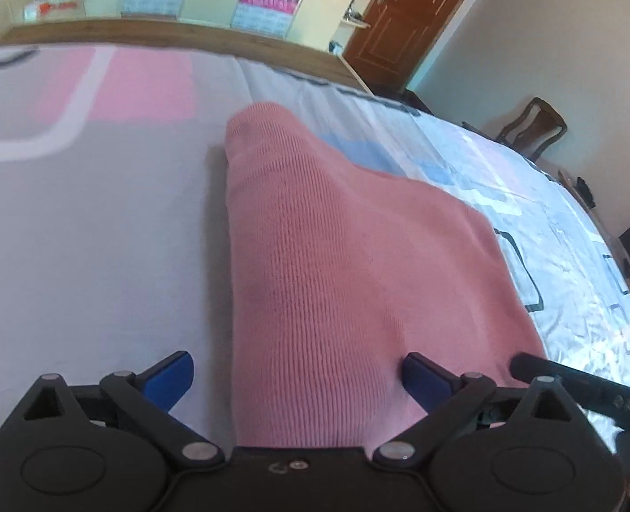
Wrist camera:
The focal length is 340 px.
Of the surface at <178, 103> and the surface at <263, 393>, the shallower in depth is the surface at <263, 393>.
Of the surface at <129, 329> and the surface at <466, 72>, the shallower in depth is the surface at <129, 329>.
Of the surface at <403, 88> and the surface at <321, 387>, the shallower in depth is the surface at <321, 387>.
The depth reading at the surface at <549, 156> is 1.885 m.
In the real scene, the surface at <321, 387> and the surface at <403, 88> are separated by 3.647 m, point to point.
